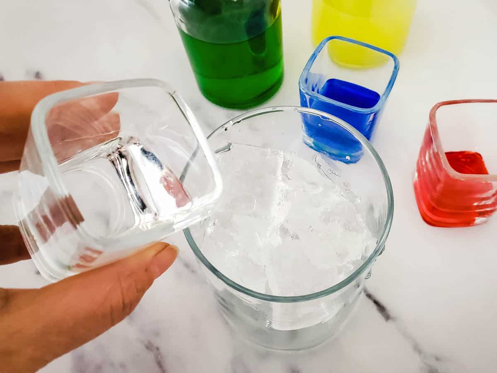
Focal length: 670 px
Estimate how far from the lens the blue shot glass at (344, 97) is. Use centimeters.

Roughly 31.4 cm.

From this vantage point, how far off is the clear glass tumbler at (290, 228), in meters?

Around 0.268 m.

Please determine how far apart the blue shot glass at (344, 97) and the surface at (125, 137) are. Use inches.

I get 4.5 in.

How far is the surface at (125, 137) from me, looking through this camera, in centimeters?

About 25.3 cm from the camera.

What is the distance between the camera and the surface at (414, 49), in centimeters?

34.4 cm, roughly.

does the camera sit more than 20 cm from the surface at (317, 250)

yes

